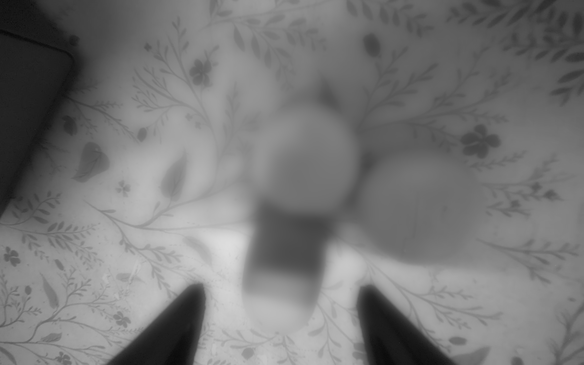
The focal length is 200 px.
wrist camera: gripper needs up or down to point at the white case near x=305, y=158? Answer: Camera frame says up.
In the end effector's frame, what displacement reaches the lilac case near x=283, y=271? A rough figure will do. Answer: 1 mm to the left, 10 mm up and 4 mm forward.
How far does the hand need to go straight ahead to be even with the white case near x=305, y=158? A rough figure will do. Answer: 19 mm forward.
